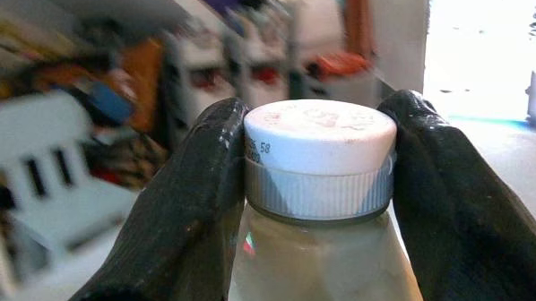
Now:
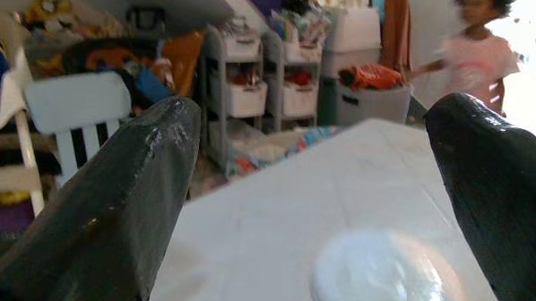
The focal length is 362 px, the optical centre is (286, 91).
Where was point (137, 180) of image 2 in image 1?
on the gripper
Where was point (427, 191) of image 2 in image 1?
hidden
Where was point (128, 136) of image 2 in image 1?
on the gripper
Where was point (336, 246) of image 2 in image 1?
hidden
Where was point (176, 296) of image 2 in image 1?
out of view
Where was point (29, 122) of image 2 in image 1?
out of view
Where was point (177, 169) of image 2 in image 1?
on the gripper
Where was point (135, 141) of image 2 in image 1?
on the gripper
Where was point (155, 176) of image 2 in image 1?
on the gripper
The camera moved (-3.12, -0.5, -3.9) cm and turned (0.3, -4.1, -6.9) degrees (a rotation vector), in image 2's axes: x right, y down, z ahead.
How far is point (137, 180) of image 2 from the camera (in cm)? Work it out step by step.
Match in image 1: it moves with the camera, so can't triangulate
Depth ≈ 6.2 cm
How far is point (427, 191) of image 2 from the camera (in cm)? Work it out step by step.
Match in image 1: hidden, so can't triangulate
Depth ≈ 43.2 cm
